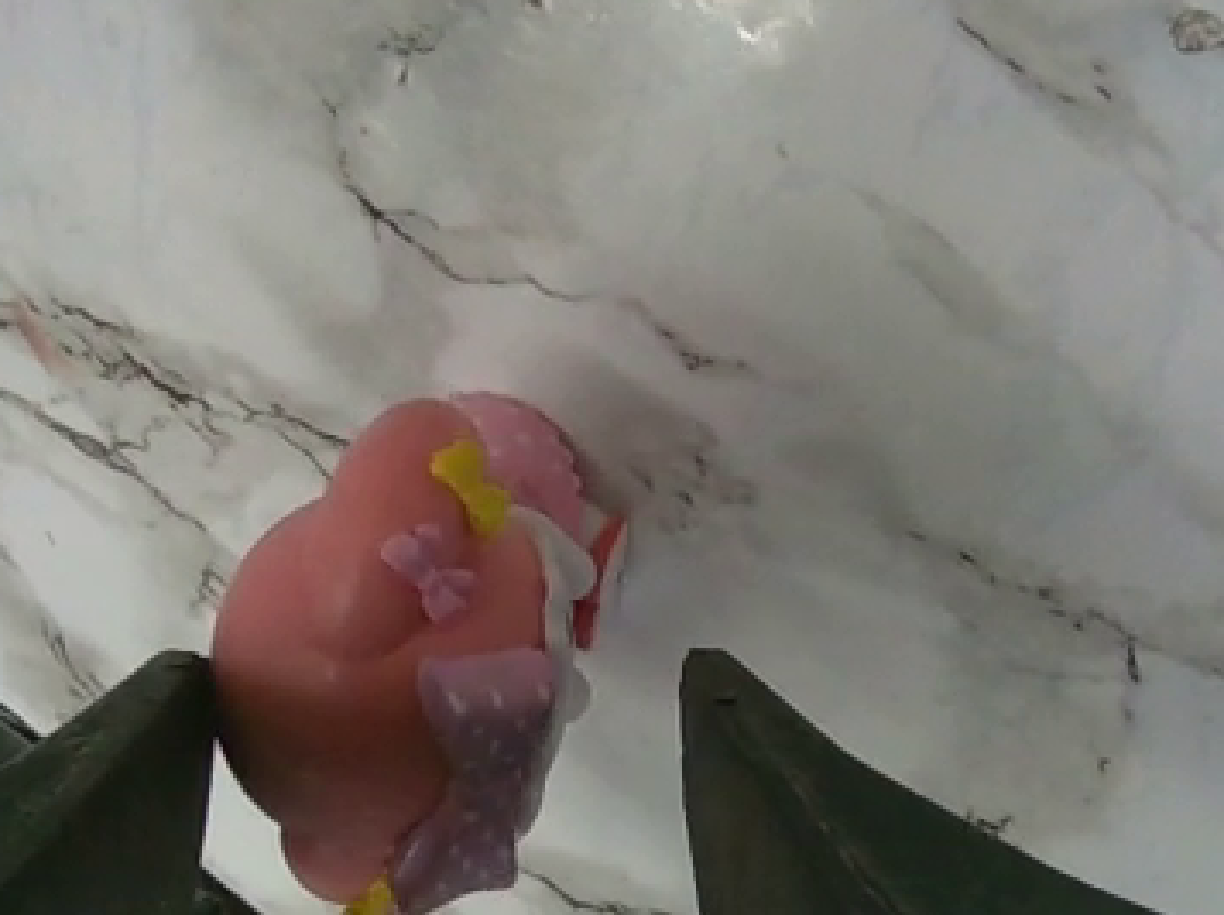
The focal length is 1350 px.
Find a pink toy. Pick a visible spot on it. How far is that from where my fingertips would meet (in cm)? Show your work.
Where the fingertips would meet: pixel (444, 675), depth ≈ 14.9 cm
Pink toy: pixel (402, 628), depth ≈ 12.8 cm
Forward = object depth - fingertip depth = 12.8 - 14.9 = -2.1 cm
Right of the fingertips ≈ -0.3 cm
Down from the fingertips ≈ -0.7 cm
Total distance = √(forward² + right² + down²) = √((-2.1)² + (-0.3)² + (-0.7)²) = 2.2 cm
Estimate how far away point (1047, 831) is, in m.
0.167
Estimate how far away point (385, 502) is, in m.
0.131
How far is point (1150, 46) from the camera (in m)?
0.120
